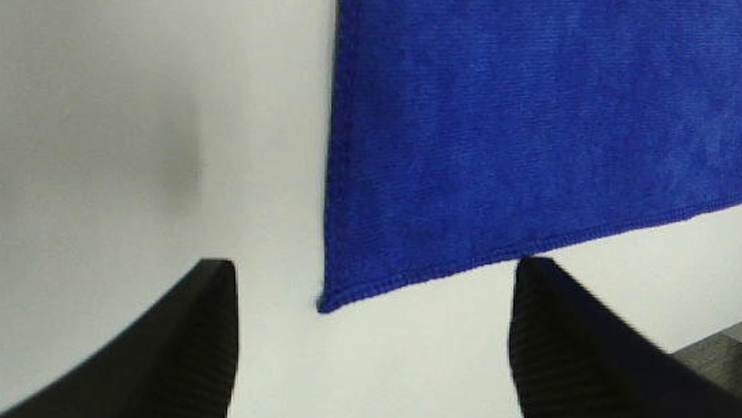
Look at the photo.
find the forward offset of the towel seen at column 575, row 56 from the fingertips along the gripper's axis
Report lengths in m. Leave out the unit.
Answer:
0.090
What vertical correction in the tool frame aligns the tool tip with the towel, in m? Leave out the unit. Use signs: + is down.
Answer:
-0.022
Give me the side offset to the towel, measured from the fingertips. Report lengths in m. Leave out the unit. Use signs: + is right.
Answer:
+0.060
